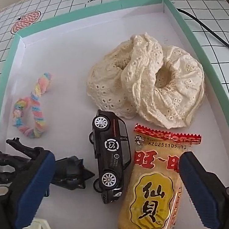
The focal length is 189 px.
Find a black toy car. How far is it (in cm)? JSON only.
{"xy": [112, 155], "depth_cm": 13.1}
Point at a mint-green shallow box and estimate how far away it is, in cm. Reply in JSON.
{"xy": [210, 70], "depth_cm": 15.9}
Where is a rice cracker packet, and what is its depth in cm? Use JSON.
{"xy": [152, 198], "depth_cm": 11.4}
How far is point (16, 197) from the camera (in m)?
0.064
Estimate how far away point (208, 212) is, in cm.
6.4
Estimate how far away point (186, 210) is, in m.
0.126
